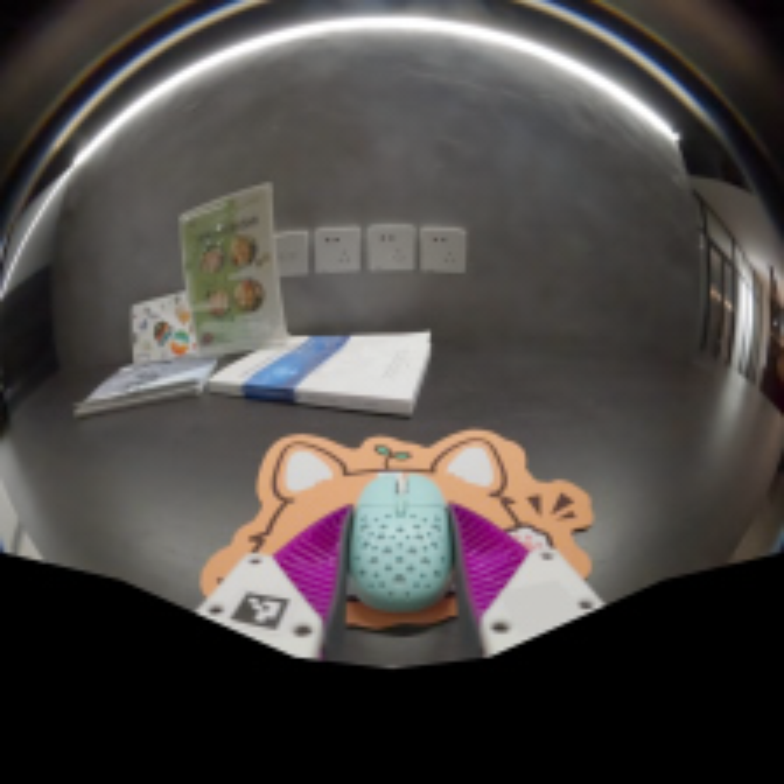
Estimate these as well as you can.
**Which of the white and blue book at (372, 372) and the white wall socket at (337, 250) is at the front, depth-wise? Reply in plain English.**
The white and blue book is closer to the camera.

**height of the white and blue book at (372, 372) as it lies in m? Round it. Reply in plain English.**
It's 0.03 m tall.

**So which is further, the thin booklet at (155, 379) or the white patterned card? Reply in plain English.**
Farther: the white patterned card

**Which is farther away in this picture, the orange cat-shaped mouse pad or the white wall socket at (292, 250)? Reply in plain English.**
That would be the white wall socket.

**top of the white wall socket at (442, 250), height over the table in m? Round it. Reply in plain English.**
Its top is 0.23 m up.

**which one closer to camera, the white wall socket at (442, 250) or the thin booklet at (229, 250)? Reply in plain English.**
Going with the thin booklet.

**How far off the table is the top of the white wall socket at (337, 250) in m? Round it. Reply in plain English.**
Its top is 0.23 m up.

